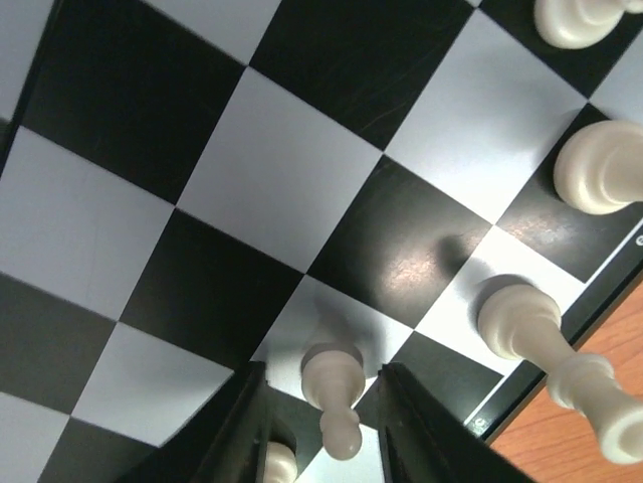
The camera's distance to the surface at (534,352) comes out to 8.3 cm.
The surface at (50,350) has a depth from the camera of 9.1 cm.
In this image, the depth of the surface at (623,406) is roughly 6.4 cm.
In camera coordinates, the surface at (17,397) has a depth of 9.5 cm.
